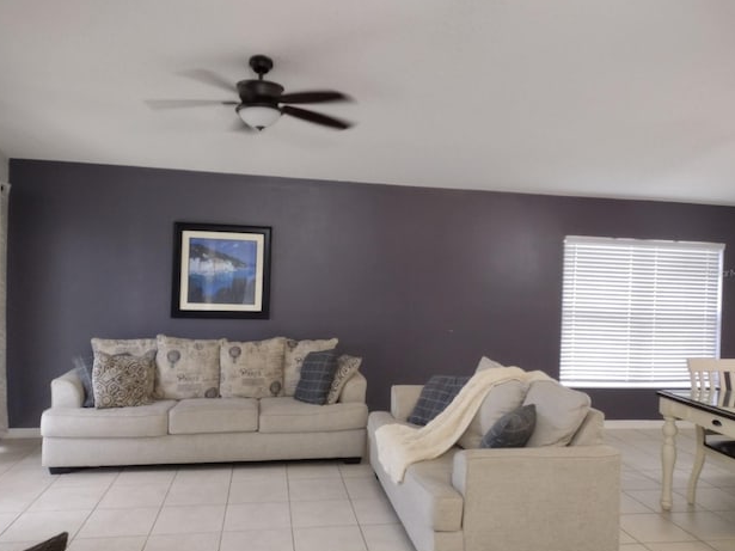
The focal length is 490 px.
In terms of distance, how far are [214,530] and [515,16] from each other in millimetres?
3196

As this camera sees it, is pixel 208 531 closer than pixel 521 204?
Yes

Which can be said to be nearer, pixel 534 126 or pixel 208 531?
pixel 208 531

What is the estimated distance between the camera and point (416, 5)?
7.40ft

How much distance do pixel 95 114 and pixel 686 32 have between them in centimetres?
370

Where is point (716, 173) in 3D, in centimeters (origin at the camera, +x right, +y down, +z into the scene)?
(322, -94, 454)

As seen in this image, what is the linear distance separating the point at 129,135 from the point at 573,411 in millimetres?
3722

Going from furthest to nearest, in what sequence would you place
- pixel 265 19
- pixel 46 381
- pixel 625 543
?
pixel 46 381 > pixel 625 543 > pixel 265 19

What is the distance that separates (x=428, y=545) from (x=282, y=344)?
8.07 ft

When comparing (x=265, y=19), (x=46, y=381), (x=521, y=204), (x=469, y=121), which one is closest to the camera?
(x=265, y=19)

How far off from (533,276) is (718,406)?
2.46 m

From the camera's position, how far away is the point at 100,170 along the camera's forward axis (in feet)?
15.0

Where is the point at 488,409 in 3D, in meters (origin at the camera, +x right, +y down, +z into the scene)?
(0.73, 0.81, 2.98)

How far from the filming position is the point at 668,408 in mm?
3322

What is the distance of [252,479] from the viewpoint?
3.66 meters

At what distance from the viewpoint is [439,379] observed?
3593 millimetres

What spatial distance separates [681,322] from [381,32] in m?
4.98

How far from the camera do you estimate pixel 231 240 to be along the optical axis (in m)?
4.75

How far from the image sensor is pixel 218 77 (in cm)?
291

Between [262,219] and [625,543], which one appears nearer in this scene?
[625,543]

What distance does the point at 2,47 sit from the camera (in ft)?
8.82

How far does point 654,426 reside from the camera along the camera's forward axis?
541 centimetres

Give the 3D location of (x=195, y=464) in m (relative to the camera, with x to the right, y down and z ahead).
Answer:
(-1.37, 1.50, 3.92)
